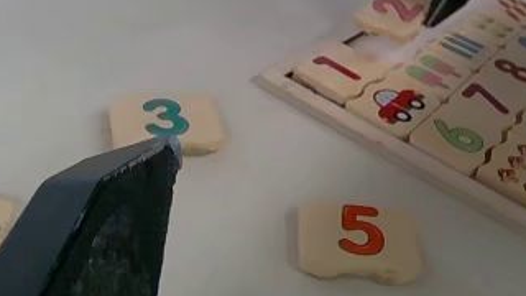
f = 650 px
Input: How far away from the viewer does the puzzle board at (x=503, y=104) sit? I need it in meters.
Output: 0.276 m
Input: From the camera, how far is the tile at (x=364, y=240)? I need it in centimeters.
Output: 19.2 cm
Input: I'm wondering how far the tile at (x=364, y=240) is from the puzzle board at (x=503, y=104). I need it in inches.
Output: 4.4 in
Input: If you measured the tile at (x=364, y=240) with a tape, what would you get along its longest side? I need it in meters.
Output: 0.037 m
